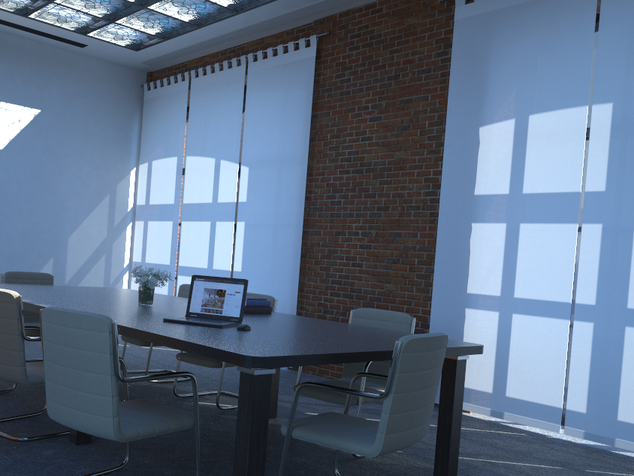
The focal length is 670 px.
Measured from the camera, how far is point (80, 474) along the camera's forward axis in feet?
11.3

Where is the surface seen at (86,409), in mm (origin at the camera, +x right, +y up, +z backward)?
(-1046, -775, -2937)

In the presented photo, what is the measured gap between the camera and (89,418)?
2927mm

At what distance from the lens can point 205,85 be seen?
9.12 m

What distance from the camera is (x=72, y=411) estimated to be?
2.99 m

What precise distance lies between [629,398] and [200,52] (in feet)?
22.6

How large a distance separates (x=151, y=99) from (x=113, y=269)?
2.63 m

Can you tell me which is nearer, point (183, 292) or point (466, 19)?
point (466, 19)

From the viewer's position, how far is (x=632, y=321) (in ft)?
16.2

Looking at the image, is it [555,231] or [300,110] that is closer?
[555,231]

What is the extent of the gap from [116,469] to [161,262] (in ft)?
20.5

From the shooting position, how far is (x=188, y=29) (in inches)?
331

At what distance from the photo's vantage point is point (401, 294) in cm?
655

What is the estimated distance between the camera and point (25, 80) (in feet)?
29.9

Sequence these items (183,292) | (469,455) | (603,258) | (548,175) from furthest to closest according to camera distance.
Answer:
1. (183,292)
2. (548,175)
3. (603,258)
4. (469,455)

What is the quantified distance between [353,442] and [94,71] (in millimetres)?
8289

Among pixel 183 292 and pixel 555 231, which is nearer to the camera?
pixel 555 231

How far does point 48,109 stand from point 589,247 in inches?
292

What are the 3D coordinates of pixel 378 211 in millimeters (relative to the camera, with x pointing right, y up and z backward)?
(630, 265, -6853)

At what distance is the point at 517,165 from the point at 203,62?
206 inches

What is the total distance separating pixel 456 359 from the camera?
3.89 m

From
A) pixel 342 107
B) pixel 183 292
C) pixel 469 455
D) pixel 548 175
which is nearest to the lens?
pixel 469 455

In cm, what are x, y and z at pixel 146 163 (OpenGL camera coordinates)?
(-258, 112, -1008)
